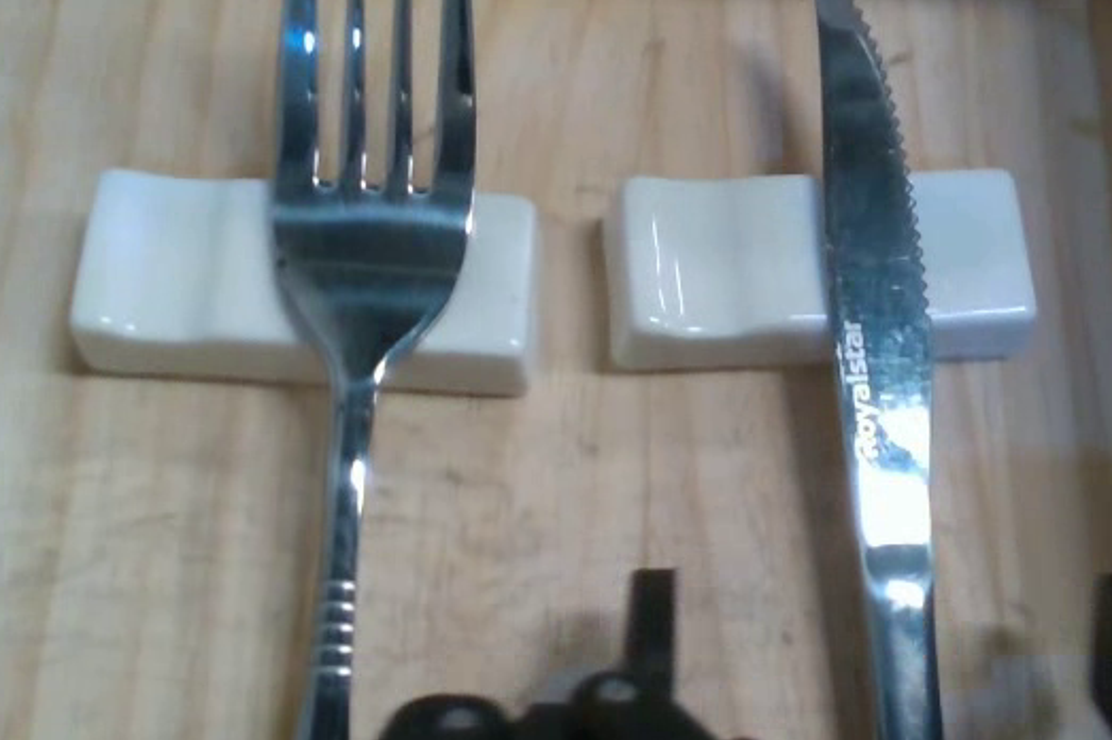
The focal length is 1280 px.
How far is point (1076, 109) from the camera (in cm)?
25.5
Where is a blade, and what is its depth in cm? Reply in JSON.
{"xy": [879, 322], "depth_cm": 21.7}
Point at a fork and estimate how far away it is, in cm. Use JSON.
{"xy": [364, 256], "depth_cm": 20.2}
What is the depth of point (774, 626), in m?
0.214
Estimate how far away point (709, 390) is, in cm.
22.6
